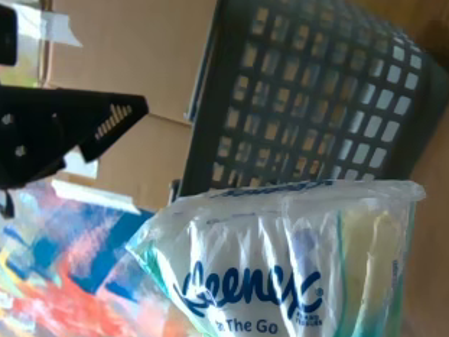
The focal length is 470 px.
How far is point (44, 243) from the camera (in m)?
1.082
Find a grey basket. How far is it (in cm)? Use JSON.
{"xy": [322, 96], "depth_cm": 52.2}
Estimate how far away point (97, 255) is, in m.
1.101
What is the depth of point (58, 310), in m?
1.179
